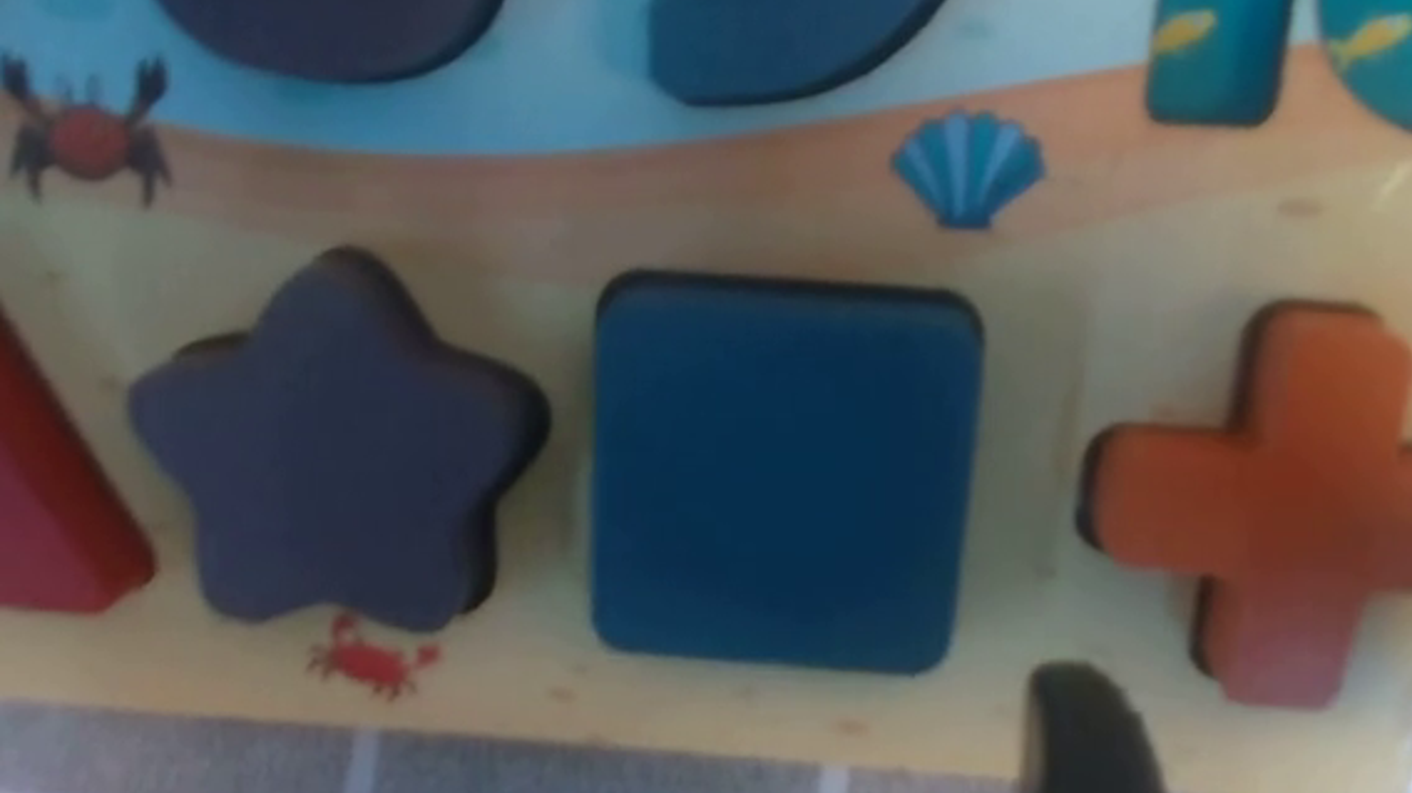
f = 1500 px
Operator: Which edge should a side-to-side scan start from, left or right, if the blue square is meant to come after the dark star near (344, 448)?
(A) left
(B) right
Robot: A
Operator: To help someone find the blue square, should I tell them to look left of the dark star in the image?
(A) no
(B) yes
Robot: A
